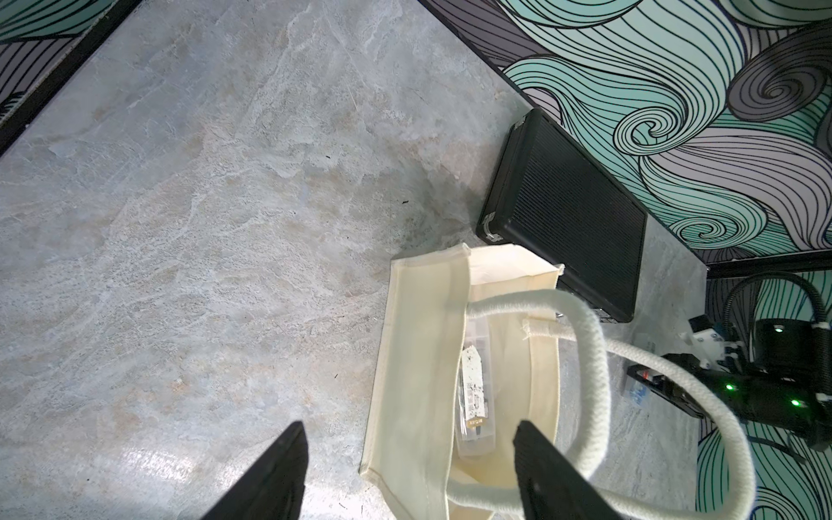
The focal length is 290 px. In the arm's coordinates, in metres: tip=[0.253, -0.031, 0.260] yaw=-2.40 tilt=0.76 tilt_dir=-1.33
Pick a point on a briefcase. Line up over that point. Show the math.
Briefcase: pixel (567, 216)
Spot straight below the gripper: (314, 353)
Gap right in the image: about 0.357 m
Gap up in the image: about 0.182 m
Image right, in the arm's axes = (cos(yaw), sin(yaw)) = (cos(-2.40), sin(-2.40)) = (-0.737, -0.675)
Image up, in the arm's axes = (-sin(yaw), cos(yaw)) = (0.675, -0.737)
Move = gap right * image right + gap up * image up = 0.357 * (-0.737, -0.675) + 0.182 * (0.675, -0.737) = (-0.140, -0.375) m
New position = tip + move = (0.253, -0.031) + (-0.140, -0.375) = (0.113, -0.406) m
Length of the move = sqrt((-0.140)^2 + (-0.375)^2) = 0.400 m
Already lined up (within 0.02 m)? 0.400 >= 0.02, so no
